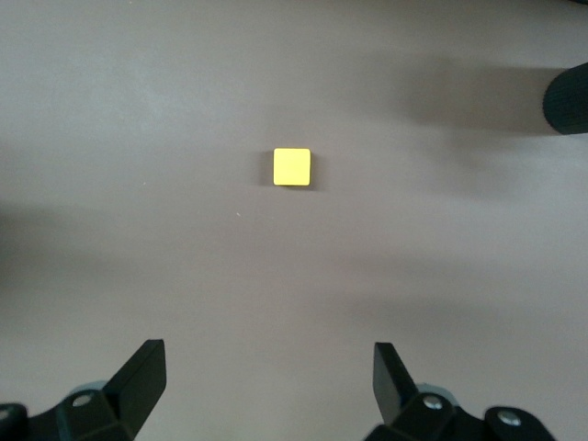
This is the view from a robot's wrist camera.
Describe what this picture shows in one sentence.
A small yellow block sits on a plain grey surface in front of two black gripper fingers, with a dark rounded object at the right edge.
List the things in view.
yellow block, black gripper fingers, dark rounded object
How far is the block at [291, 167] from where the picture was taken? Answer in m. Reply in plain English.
From the viewpoint of this photo, the block at [291, 167] is 0.492 m away.
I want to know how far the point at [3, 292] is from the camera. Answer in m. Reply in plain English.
The scene depth at the point at [3, 292] is 0.564 m.
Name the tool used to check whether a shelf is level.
a spirit level
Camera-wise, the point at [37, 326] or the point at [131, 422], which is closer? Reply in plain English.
For the point at [37, 326] versus the point at [131, 422], closer to the camera is the point at [131, 422].
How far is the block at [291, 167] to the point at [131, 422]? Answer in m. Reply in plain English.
As the crow flies, the block at [291, 167] to the point at [131, 422] is 0.400 m.
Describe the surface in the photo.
It is a smooth, plain grey surface with soft shadows on it.
